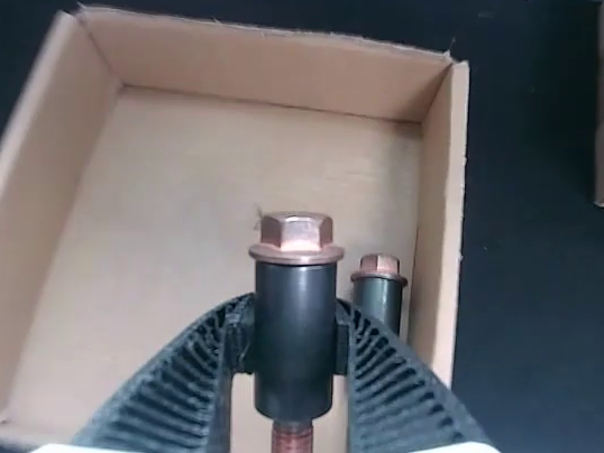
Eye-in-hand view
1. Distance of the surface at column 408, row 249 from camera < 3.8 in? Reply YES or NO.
NO
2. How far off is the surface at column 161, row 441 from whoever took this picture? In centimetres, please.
The distance between the lens and the surface at column 161, row 441 is 8.4 cm.
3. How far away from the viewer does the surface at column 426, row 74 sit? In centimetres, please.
The estimated depth of the surface at column 426, row 74 from the camera is 18.9 cm.
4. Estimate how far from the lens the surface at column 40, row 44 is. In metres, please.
Relative to the camera, the surface at column 40, row 44 sits at a depth of 0.237 m.
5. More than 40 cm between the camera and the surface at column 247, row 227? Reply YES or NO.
NO
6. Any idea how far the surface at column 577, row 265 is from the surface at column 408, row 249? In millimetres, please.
The 3D distance between the surface at column 577, row 265 and the surface at column 408, row 249 comes to 69 mm.
